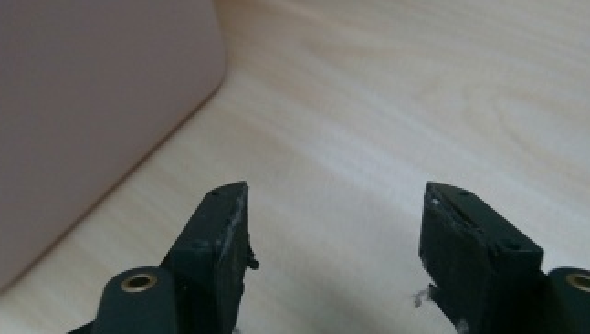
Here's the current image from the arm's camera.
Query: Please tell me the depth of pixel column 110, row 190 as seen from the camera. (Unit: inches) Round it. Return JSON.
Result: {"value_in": 6}
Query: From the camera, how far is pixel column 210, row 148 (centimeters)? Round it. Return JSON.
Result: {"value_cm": 17}
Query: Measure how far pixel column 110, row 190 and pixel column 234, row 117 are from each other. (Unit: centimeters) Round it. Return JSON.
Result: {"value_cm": 6}
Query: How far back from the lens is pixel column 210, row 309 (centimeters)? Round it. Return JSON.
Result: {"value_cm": 7}
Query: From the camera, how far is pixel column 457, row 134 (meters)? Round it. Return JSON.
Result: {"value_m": 0.16}
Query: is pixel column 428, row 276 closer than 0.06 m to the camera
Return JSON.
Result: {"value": false}
